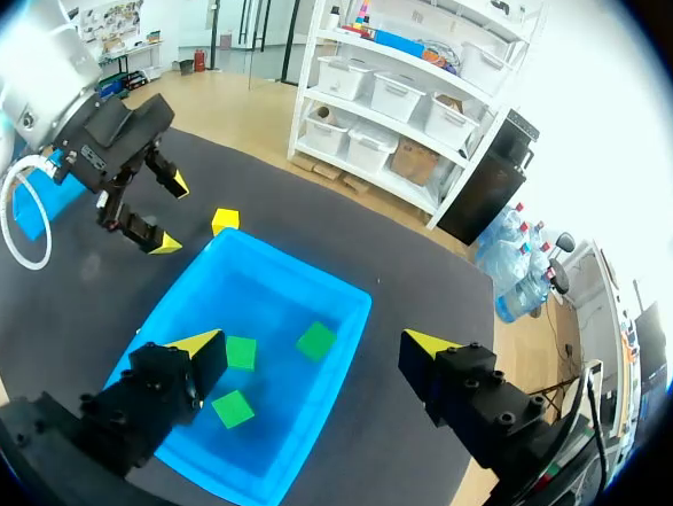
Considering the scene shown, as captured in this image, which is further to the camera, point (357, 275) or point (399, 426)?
point (357, 275)

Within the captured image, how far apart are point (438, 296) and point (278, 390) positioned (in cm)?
26.2

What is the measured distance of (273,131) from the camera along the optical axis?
1.842m

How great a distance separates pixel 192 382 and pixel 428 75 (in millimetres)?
1804

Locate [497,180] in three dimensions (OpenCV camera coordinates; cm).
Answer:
(95.8, -42.0, 116.2)

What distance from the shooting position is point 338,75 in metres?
1.102

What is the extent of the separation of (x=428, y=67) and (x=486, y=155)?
0.574m

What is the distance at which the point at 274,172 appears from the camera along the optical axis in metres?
0.417

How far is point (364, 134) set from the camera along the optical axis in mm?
1345

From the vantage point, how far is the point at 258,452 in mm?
171

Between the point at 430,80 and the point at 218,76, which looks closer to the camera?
the point at 430,80

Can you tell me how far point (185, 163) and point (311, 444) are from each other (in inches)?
19.16

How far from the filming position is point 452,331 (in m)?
0.315

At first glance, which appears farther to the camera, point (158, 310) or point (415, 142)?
point (415, 142)

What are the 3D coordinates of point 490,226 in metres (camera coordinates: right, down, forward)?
(1.068, -0.177, 1.433)

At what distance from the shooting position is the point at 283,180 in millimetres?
409

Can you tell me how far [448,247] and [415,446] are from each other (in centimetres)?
148.2

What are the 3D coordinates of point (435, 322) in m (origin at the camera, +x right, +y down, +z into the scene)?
(0.141, 0.100, 0.317)

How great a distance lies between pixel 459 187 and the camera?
1.280 m

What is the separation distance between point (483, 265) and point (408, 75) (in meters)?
1.325

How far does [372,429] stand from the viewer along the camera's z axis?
21.8 cm

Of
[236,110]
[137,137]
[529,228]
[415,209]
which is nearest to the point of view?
[137,137]

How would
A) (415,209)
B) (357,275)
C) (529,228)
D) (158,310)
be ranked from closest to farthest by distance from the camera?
1. (158,310)
2. (357,275)
3. (529,228)
4. (415,209)
